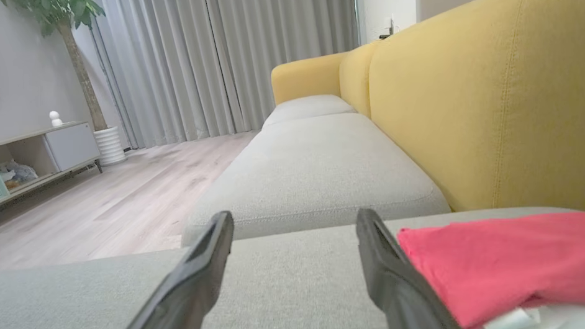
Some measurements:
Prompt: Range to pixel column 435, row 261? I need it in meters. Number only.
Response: 0.231

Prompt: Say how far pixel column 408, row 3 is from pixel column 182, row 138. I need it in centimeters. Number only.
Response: 296.5

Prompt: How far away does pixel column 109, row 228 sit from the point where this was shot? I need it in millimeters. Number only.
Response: 1530

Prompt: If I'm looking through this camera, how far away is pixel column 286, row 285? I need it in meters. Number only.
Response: 0.303

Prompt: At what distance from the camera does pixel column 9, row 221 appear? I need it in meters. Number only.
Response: 1.928

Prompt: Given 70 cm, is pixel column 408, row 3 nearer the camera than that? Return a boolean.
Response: False

